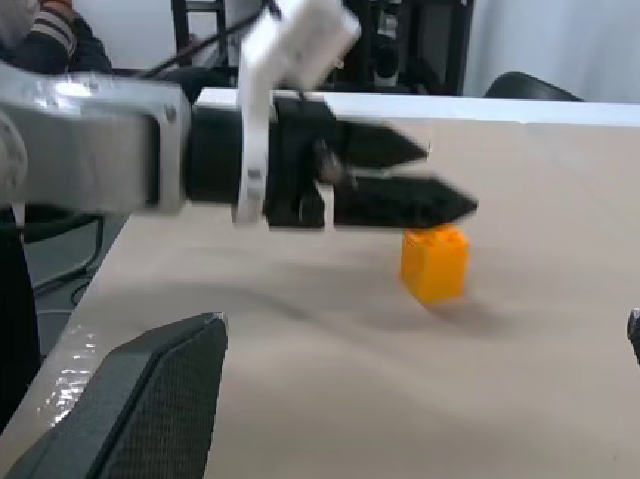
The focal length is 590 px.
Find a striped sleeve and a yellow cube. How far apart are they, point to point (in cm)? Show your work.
Striped sleeve: pixel (50, 22), depth ≈ 103.0 cm
Yellow cube: pixel (435, 256), depth ≈ 33.9 cm
Offset across the image ≈ 74.8 cm
Depth offset = 103.0 - 33.9 = 69.1 cm
Straight-line distance = sqrt(offset across the image^2 + depth offset^2) = sqrt(74.8^2 + 69.1^2) = 101.8 cm
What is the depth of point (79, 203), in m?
0.256
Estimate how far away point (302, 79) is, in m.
0.280
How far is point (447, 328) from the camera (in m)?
0.335
